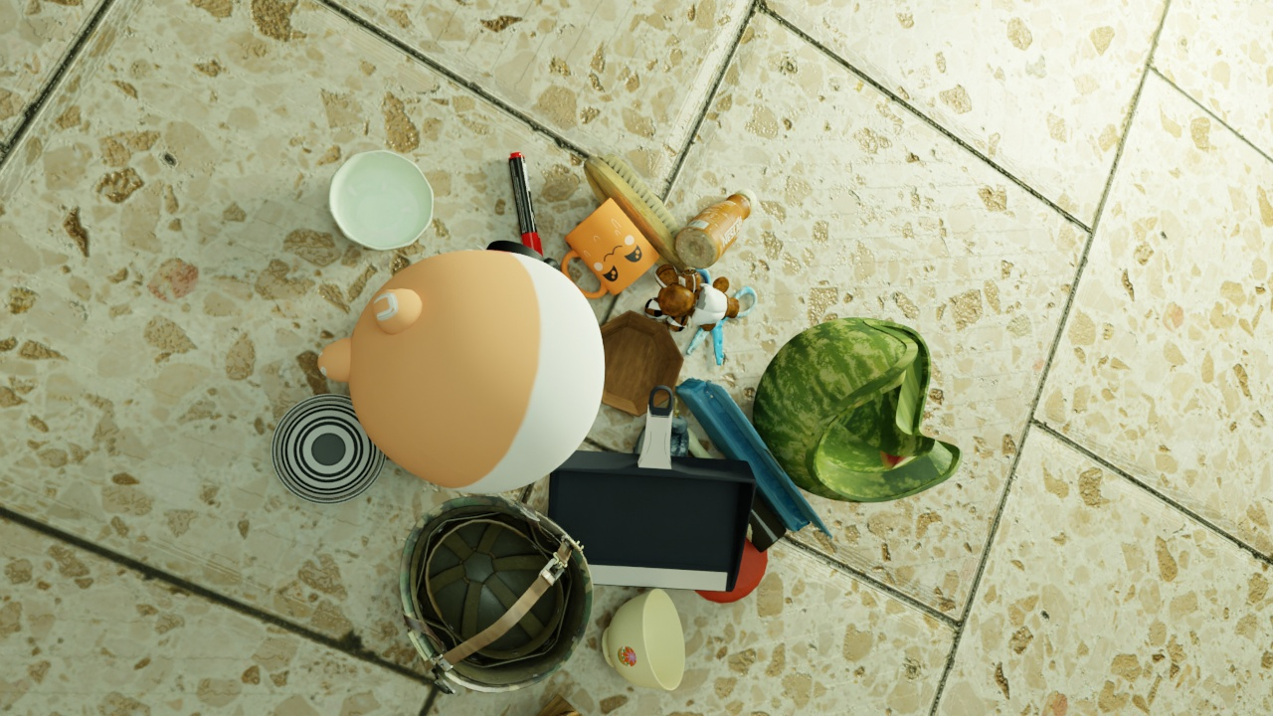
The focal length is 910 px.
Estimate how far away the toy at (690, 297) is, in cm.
117.8
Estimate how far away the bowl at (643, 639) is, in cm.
110.5
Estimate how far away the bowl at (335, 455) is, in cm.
101.5
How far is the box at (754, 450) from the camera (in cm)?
113.2
